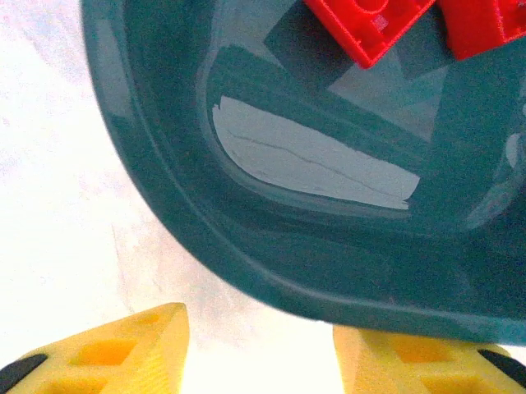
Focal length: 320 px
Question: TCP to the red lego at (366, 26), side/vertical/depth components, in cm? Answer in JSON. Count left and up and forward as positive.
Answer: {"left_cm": -3.0, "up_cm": 7.6, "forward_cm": 3.6}

